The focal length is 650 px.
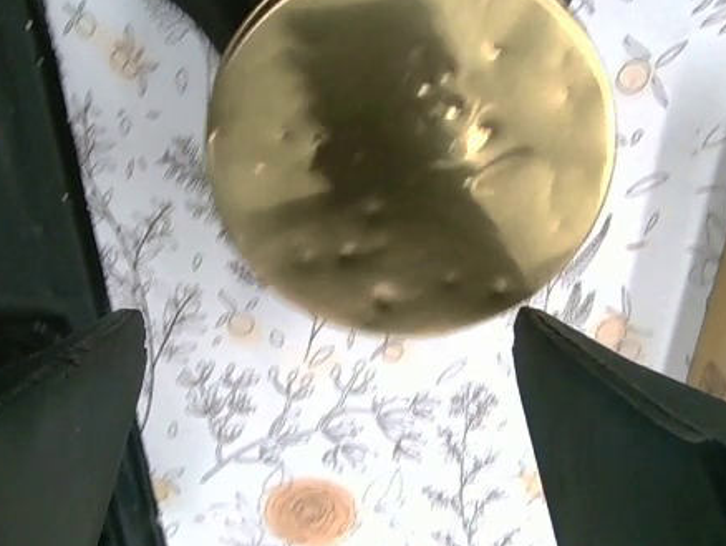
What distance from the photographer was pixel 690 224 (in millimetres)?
211

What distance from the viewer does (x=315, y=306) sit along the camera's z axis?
14.6 cm

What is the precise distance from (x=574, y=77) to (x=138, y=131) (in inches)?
5.19

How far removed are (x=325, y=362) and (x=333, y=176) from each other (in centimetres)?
12.0

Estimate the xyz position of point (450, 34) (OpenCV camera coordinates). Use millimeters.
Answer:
(16, -43, 116)

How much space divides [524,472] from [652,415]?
18.8 cm

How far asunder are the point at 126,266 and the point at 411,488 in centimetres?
14.4

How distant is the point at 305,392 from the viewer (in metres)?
0.245

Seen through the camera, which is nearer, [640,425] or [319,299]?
[640,425]

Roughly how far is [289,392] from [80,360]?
141mm

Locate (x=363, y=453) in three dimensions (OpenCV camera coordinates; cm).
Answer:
(0.0, 7.1, 26.0)

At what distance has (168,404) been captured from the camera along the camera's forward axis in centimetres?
24.8

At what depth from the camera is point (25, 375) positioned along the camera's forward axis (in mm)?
98

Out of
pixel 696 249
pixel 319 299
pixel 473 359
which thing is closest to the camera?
pixel 319 299

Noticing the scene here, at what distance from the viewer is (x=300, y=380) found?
243mm

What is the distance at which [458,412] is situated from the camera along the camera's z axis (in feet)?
0.820

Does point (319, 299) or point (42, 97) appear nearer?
point (319, 299)

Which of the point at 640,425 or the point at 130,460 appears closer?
the point at 640,425

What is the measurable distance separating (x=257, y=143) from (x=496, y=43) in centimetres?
4.9

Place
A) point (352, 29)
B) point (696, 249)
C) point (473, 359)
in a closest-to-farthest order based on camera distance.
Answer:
point (352, 29), point (696, 249), point (473, 359)

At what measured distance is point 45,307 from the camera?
9.08 inches

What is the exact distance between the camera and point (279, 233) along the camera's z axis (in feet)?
0.447

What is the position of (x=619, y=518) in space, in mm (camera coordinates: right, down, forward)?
(37, 35, 97)
